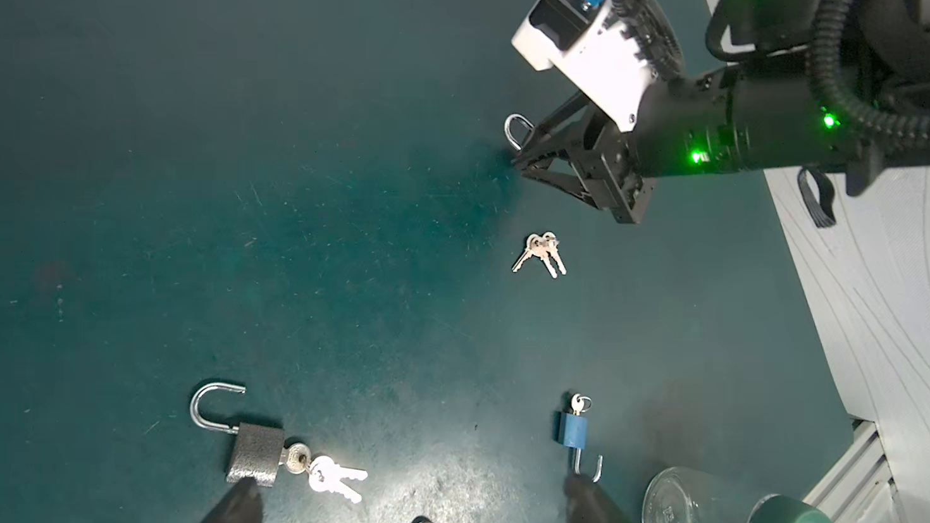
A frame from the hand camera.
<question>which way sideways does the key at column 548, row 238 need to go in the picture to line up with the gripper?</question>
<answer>left</answer>
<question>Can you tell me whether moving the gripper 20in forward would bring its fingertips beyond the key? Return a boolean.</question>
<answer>True</answer>
